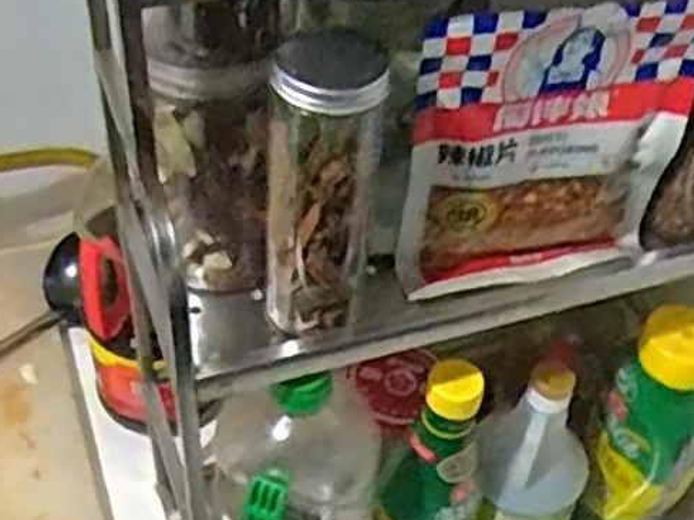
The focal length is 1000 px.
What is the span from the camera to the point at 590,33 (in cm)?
48.5

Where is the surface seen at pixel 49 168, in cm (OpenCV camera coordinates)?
(-25.7, -7.9, 85.9)

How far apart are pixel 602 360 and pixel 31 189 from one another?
505 mm

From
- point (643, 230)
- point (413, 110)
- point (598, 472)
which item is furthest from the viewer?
point (598, 472)

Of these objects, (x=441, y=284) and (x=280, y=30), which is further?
(x=441, y=284)

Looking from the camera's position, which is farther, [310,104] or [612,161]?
[612,161]

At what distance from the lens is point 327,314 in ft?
1.753

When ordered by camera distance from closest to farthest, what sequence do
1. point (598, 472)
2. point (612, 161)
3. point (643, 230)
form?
point (612, 161), point (643, 230), point (598, 472)

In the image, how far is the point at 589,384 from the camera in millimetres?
801

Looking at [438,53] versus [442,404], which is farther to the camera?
[442,404]

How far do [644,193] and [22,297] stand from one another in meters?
0.616

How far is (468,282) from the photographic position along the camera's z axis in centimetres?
57.2

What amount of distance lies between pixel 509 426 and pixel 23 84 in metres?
0.616

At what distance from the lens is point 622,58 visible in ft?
1.656

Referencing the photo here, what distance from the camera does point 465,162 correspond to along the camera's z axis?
0.522m

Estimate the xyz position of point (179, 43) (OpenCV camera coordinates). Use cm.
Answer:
(-7.8, -10.1, 46.5)

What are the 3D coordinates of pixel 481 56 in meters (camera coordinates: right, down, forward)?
(0.063, -0.096, 0.475)

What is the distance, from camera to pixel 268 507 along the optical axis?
22.30 inches

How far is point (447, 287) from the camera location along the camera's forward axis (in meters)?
0.567

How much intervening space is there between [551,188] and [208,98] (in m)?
0.198

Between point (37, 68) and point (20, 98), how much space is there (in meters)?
0.042

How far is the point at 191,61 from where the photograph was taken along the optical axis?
46.3 centimetres

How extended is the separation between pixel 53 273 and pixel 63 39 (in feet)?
0.772
